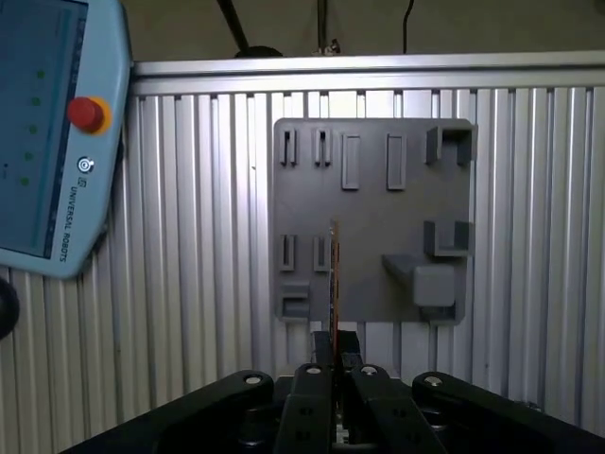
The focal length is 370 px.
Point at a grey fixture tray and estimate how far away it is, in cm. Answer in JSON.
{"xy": [391, 179], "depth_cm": 38.6}
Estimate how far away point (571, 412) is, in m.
0.405
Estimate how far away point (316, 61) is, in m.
0.395
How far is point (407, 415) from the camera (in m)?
0.089
